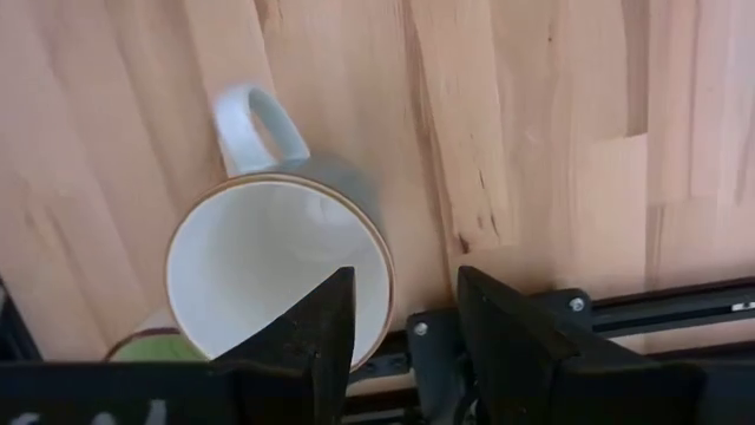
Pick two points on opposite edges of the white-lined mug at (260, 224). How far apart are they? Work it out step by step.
True size ~ 7.2 cm
Endpoints: (184, 219), (380, 232)
Size in pixels = sqrt((380 - 184)**2 + (232 - 219)**2) = 196 px
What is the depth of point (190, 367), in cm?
3.5
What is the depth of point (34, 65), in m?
0.240
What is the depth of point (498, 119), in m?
0.245
